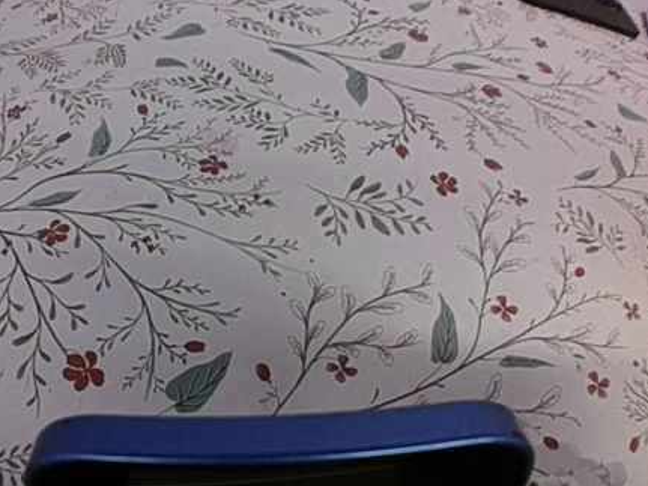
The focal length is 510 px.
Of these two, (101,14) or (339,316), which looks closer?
(339,316)

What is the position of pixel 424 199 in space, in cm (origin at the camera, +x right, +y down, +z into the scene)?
(5.4, -2.3, 27.2)

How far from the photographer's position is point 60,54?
30.8 centimetres

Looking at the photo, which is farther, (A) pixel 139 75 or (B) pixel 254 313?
(A) pixel 139 75

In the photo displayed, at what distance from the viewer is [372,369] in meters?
0.214

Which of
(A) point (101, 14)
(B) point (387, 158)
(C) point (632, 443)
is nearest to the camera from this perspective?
(C) point (632, 443)

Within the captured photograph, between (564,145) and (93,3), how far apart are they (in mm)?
368

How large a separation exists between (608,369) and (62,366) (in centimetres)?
25.6

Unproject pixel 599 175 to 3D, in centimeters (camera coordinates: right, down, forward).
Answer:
(18.3, -4.3, 30.5)

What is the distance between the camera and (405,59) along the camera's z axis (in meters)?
0.345

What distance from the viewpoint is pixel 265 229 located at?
0.811 ft

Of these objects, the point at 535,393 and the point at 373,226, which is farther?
the point at 373,226

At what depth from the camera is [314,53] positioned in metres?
0.334

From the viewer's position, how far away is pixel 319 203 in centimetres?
26.1

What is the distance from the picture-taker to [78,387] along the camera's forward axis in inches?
7.48

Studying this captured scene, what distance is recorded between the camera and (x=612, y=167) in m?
0.312

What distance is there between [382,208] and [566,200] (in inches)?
4.68

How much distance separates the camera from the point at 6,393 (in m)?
0.182

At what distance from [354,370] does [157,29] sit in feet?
0.901

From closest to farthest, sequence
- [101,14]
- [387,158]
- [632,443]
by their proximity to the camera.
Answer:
[632,443] < [387,158] < [101,14]

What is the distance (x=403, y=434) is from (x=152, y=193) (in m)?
0.220

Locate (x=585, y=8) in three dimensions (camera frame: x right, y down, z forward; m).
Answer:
(0.271, -0.234, 0.440)

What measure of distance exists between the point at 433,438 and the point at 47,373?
0.187 m
